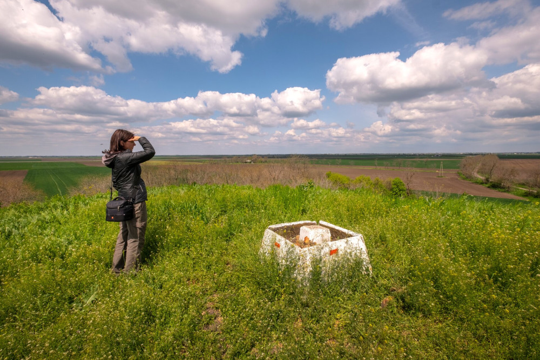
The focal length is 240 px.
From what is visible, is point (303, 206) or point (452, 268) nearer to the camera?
point (452, 268)

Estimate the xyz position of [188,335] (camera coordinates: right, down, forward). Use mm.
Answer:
(-912, 1737, 2707)

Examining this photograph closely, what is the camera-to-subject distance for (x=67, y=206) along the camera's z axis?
288 inches

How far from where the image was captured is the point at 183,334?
2.69 m

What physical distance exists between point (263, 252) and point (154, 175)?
96.6ft

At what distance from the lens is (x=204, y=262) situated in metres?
4.17

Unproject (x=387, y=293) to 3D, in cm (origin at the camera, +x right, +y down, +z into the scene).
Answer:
(164, 158, 340)

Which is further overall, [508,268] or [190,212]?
[190,212]

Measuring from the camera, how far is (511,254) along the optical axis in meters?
3.55

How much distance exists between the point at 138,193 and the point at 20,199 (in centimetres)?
2971

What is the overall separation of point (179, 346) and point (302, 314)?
1.43m

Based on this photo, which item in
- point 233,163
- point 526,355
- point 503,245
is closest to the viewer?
point 526,355

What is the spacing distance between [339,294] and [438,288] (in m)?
1.32

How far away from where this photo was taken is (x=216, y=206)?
22.2 feet

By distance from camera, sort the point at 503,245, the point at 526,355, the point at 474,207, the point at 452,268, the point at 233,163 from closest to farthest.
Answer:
the point at 526,355, the point at 452,268, the point at 503,245, the point at 474,207, the point at 233,163

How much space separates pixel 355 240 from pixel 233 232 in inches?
111

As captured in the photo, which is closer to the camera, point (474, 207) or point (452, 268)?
point (452, 268)

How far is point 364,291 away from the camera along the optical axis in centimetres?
340

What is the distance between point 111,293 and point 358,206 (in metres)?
5.43

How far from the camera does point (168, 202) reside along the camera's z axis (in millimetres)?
6727

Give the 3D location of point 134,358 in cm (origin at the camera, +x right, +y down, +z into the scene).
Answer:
(-135, 178, 243)

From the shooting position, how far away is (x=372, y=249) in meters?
4.21

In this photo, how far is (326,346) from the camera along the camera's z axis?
8.43ft
